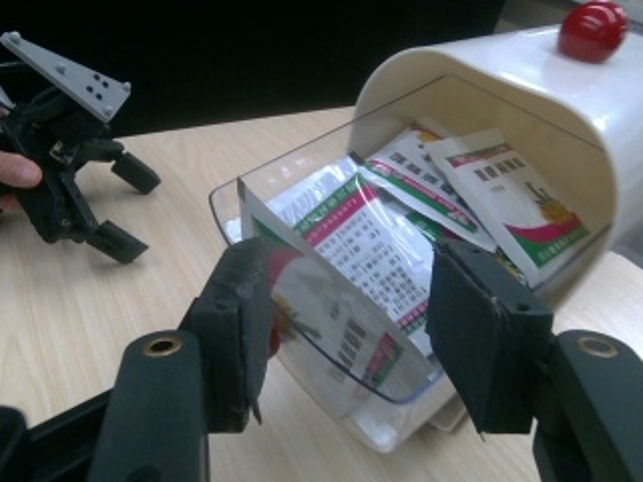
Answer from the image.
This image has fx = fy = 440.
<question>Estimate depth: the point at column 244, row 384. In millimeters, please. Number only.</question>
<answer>77</answer>
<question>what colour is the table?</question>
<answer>light wood brown</answer>
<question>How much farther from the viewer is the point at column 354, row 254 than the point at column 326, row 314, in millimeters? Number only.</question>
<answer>33</answer>
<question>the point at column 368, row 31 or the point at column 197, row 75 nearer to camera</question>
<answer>point at column 197, row 75</answer>
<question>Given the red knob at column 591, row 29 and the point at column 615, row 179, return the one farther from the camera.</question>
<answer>red knob at column 591, row 29</answer>
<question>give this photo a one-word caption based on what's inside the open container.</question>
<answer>packets</answer>
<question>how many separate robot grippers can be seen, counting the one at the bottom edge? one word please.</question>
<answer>two</answer>
